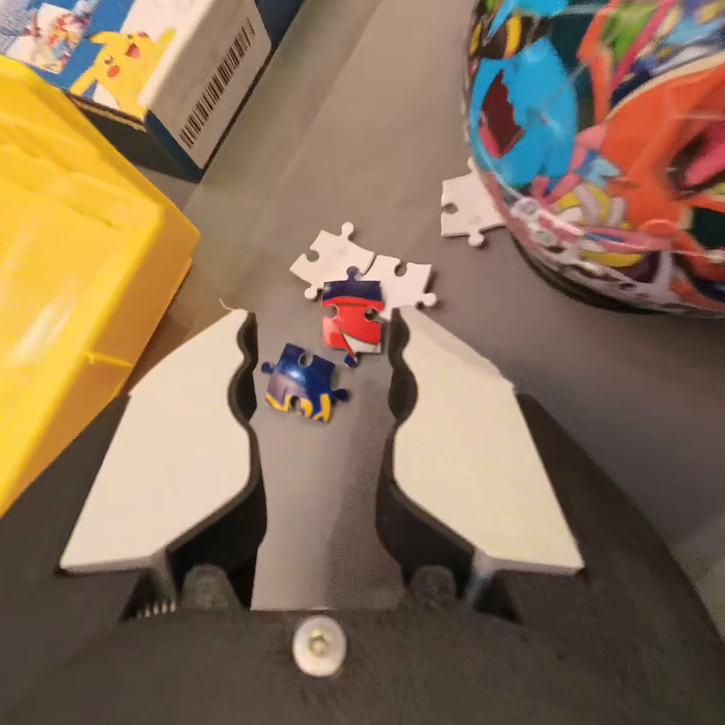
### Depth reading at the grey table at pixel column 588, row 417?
0.161 m.

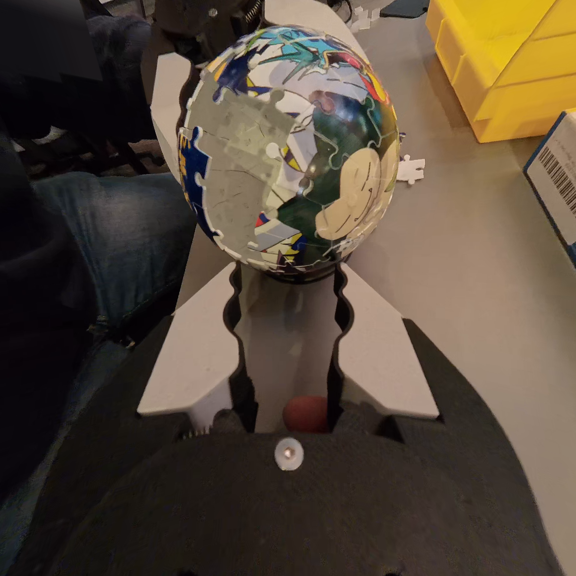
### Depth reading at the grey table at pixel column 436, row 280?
0.178 m.

